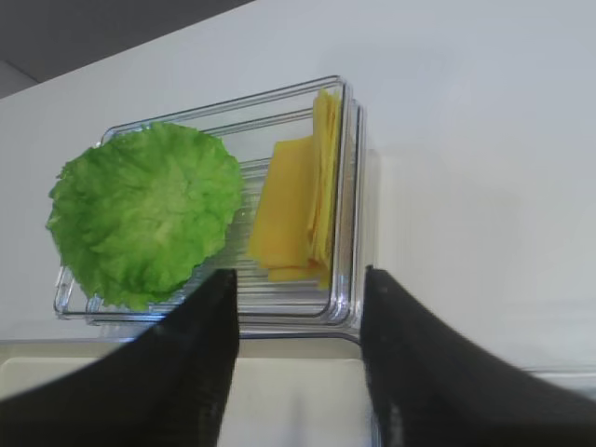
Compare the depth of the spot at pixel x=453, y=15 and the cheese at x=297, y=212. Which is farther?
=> Between the cheese at x=297, y=212 and the spot at pixel x=453, y=15, the one that lies farther from the camera is the spot at pixel x=453, y=15.
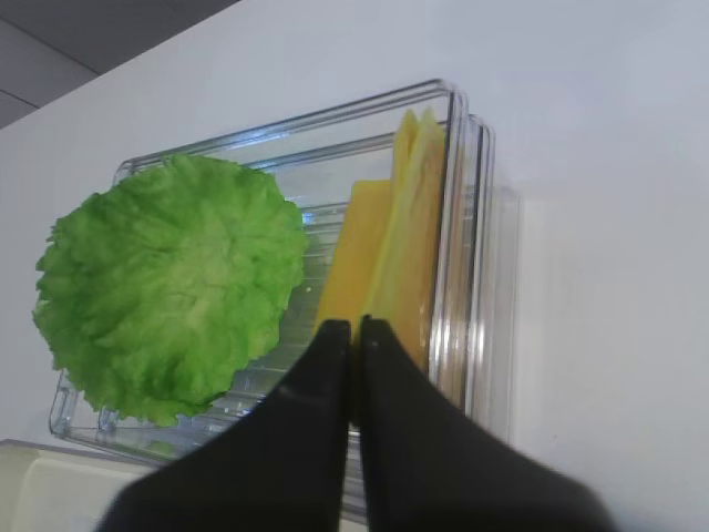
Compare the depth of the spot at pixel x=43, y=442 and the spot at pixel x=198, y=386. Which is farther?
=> Between the spot at pixel x=198, y=386 and the spot at pixel x=43, y=442, the one that lies farther from the camera is the spot at pixel x=43, y=442.
